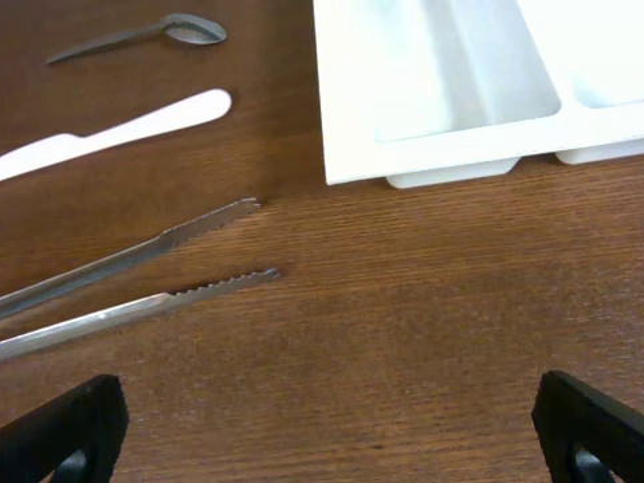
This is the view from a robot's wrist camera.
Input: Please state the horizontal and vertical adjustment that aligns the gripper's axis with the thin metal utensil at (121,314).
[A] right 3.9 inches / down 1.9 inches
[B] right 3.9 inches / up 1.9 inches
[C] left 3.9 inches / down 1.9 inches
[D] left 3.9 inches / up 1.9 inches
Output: C
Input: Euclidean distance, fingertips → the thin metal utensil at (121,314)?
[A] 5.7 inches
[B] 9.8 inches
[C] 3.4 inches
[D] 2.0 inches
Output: A
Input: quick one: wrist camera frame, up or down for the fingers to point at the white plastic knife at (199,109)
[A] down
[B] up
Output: B
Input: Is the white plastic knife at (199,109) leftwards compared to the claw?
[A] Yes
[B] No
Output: A
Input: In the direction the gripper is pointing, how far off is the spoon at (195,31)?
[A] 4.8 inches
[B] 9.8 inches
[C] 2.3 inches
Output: B
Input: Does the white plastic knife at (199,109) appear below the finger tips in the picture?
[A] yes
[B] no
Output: B
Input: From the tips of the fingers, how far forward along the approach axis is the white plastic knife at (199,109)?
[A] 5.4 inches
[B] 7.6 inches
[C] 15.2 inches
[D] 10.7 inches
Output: B
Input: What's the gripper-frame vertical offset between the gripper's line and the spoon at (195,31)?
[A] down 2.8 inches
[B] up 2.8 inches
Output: B
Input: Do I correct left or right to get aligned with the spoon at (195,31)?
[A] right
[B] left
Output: B
